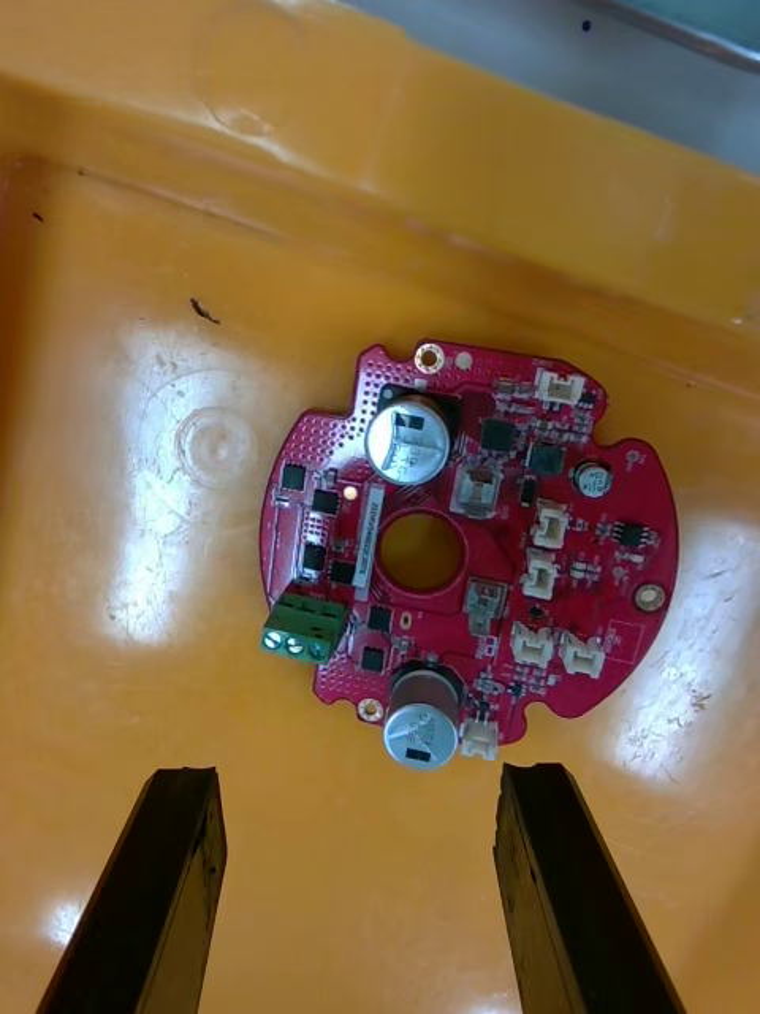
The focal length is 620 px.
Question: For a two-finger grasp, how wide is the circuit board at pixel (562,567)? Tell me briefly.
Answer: Looks like 90 millimeters.

